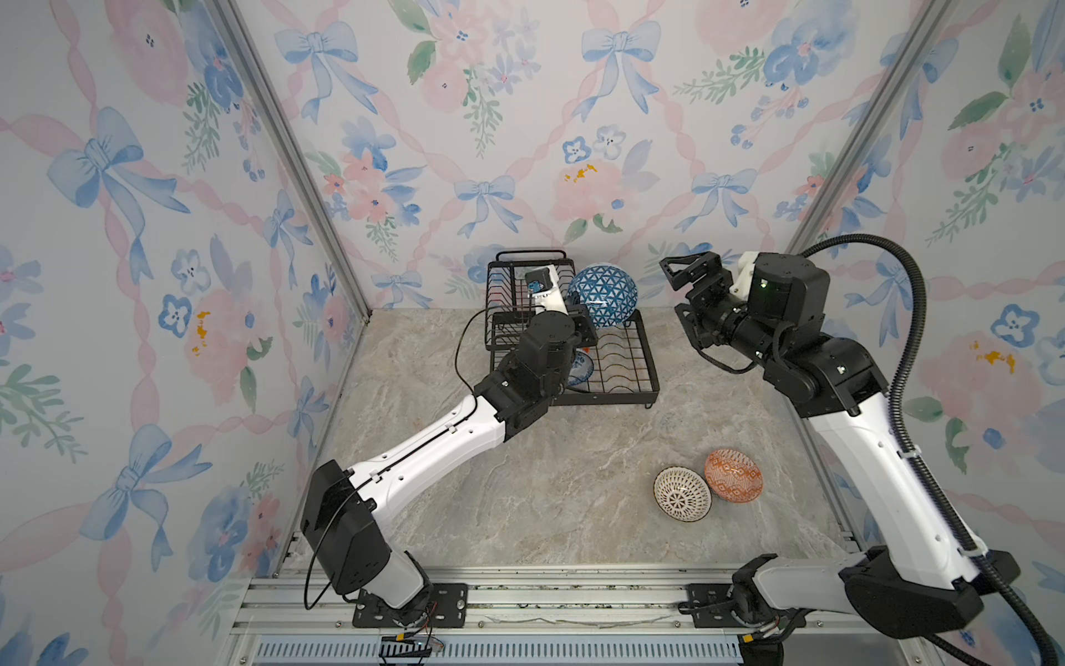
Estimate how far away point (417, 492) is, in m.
0.466
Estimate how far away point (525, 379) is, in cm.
56.1
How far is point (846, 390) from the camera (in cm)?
40.5
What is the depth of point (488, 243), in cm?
108.1
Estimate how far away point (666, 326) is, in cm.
119.5
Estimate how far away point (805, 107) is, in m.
0.831
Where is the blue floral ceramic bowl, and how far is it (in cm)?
(581, 368), 105.2 cm
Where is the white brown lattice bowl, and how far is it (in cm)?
(680, 493), 87.5 cm
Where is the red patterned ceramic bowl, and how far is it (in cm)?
(735, 476), 90.0 cm
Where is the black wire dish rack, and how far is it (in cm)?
(624, 371), 108.6 cm
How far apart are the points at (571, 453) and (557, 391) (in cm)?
41.3
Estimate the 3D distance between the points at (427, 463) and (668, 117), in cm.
82.4
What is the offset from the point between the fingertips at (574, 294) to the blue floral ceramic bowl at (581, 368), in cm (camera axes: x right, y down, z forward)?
4.8, 13.8, 34.2
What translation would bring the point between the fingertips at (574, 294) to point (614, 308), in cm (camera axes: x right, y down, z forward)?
7.0, 2.4, 0.6
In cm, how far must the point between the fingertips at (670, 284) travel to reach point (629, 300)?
8.1
